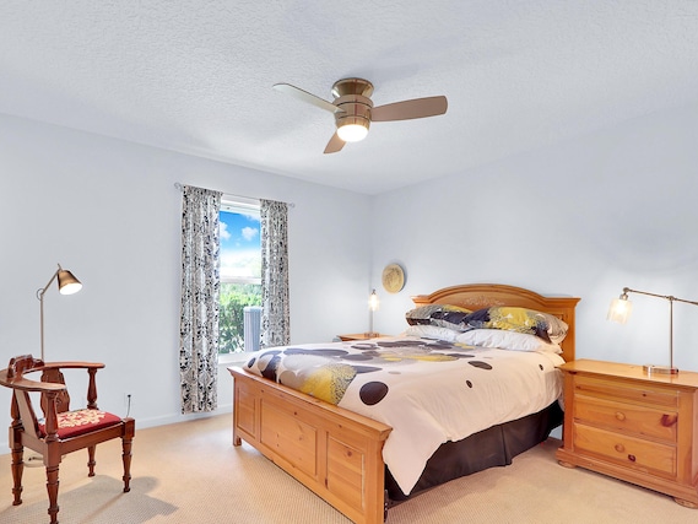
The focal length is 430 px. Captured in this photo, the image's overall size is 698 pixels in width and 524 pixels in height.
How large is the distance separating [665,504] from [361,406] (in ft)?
6.55

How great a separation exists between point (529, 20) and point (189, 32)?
1.77 metres

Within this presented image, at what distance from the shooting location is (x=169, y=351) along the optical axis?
4.11m

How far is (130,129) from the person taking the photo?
3.65 meters

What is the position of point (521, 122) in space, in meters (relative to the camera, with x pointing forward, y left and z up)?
(3.48, -1.40, 1.14)

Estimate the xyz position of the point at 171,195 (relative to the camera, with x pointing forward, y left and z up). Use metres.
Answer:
(4.17, 1.76, 0.65)

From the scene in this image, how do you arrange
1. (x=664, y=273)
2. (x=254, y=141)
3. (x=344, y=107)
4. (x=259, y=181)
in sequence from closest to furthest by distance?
(x=344, y=107) < (x=664, y=273) < (x=254, y=141) < (x=259, y=181)

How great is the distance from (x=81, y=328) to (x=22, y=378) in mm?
1337

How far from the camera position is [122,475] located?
115 inches

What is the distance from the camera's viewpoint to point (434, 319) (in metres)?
4.34

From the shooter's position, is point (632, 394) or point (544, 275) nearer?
point (632, 394)

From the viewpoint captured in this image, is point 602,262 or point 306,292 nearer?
point 602,262

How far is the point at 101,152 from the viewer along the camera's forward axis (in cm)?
377

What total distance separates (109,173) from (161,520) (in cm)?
290

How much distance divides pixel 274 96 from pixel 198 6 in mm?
967

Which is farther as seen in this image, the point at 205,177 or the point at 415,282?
the point at 415,282

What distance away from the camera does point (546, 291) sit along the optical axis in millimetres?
3997

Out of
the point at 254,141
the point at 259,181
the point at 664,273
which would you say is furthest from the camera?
the point at 259,181

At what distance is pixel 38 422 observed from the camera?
2409 mm

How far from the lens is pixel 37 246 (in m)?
3.44

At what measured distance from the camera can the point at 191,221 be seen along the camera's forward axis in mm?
4198

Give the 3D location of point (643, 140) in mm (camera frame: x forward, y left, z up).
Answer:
(3406, -2328, 961)

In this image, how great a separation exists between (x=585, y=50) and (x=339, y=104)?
1458 millimetres
